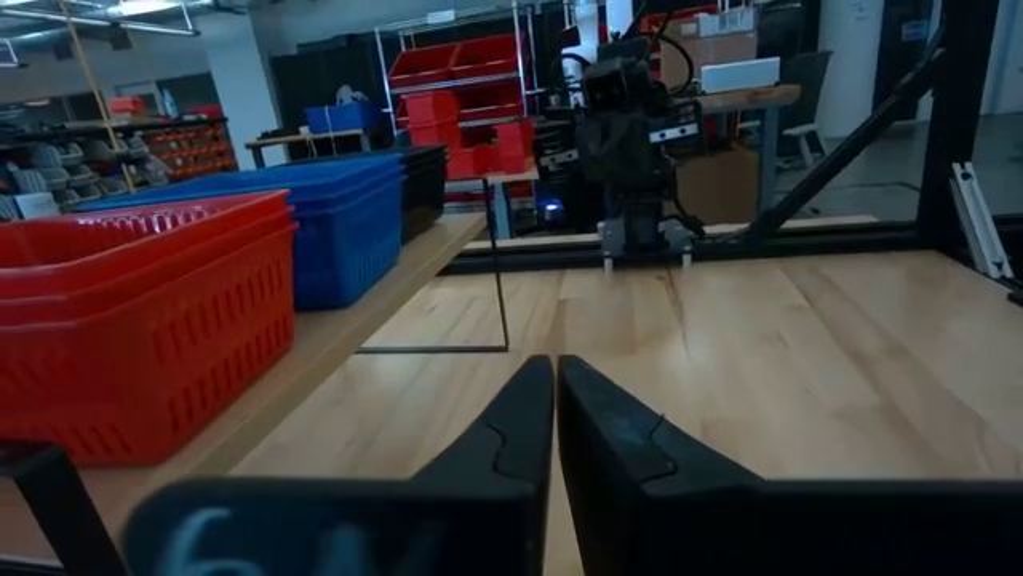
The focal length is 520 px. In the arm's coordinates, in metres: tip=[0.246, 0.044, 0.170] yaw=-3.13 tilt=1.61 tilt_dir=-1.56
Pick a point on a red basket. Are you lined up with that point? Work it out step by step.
Red basket: at (122, 376)
Spot straight below the gripper: below the picture
Offset right in the picture ~ -0.133 m
Offset up in the picture ~ 0.043 m
Picture right, in the arm's axes = (cos(yaw), sin(yaw)) = (cos(-3.13), sin(-3.13)) = (-1.000, -0.012)
Picture up, in the arm's axes = (-sin(yaw), cos(yaw)) = (0.012, -1.000)
Move = offset right * picture right + offset up * picture up = -0.133 * (-1.000, -0.012) + 0.043 * (0.012, -1.000) = (0.134, -0.041) m
New position = tip + move = (0.246, 0.044) + (0.134, -0.041) = (0.380, 0.003) m
Distance to move = sqrt(0.134**2 + (-0.041)**2) = 0.140 m
Lined up (within 0.02 m)? 0.140 >= 0.02, so no
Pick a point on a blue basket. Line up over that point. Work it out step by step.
Blue basket: at (346, 191)
Spot straight below the gripper: below the picture
Offset right in the picture ~ -0.100 m
Offset up in the picture ~ 0.183 m
Picture right, in the arm's axes = (cos(yaw), sin(yaw)) = (cos(-3.13), sin(-3.13)) = (-1.000, -0.012)
Picture up, in the arm's axes = (-sin(yaw), cos(yaw)) = (0.012, -1.000)
Move = offset right * picture right + offset up * picture up = -0.100 * (-1.000, -0.012) + 0.183 * (0.012, -1.000) = (0.102, -0.182) m
New position = tip + move = (0.246, 0.044) + (0.102, -0.182) = (0.348, -0.138) m
Distance to move = sqrt(0.102**2 + (-0.182)**2) = 0.209 m
Lined up already (within 0.02 m)? 0.209 >= 0.02, so no
